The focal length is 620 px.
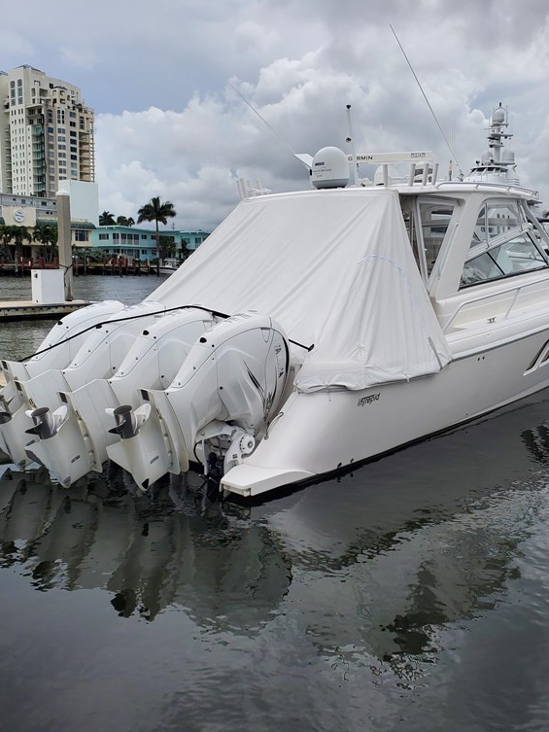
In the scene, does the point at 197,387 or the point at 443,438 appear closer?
the point at 197,387

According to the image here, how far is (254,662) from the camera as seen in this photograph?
3609 millimetres

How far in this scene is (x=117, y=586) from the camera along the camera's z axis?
446 centimetres

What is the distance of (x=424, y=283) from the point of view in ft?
23.5

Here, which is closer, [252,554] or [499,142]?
[252,554]

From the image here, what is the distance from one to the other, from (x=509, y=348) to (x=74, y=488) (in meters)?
5.27

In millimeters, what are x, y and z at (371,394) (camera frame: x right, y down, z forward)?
(907, 261, 5749)

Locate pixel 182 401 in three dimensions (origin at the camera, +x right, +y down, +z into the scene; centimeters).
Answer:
(-75, 29, 506)

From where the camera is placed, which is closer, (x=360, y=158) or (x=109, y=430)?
(x=109, y=430)

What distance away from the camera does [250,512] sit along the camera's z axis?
18.2 ft

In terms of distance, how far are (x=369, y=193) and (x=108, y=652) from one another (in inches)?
198

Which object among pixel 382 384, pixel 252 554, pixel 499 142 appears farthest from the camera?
pixel 499 142

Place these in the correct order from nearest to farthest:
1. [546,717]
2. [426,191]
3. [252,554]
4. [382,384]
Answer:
[546,717]
[252,554]
[382,384]
[426,191]

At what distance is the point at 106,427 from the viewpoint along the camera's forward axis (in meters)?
5.59

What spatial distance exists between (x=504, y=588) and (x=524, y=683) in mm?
995

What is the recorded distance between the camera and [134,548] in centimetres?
501

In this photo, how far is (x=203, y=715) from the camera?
322 centimetres

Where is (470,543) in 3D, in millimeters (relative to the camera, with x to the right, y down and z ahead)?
(1612, 1458, 5076)

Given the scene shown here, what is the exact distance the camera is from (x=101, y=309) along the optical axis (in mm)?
7052

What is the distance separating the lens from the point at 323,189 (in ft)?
24.4

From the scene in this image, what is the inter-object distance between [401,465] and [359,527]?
1.51 metres

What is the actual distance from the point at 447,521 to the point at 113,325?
3677 millimetres

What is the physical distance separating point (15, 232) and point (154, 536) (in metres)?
77.1
